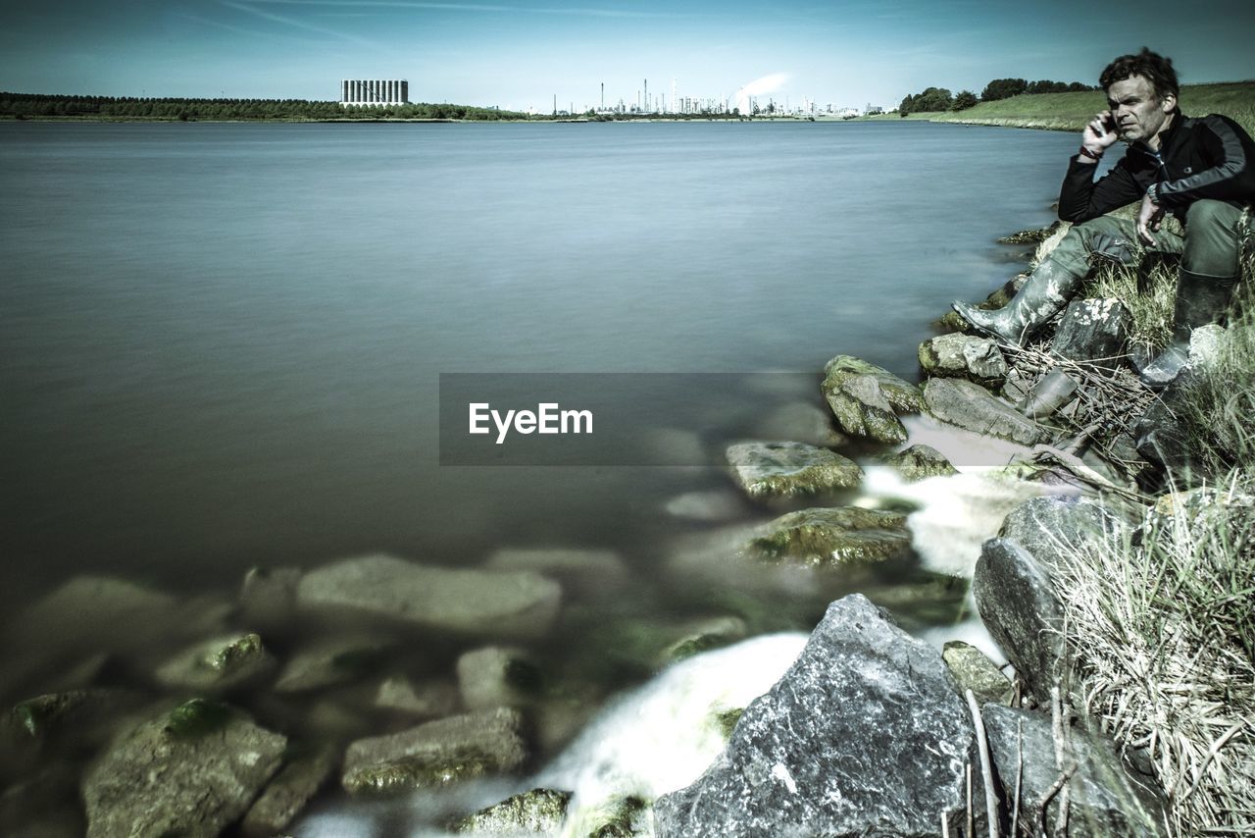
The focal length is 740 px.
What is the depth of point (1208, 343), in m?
5.098
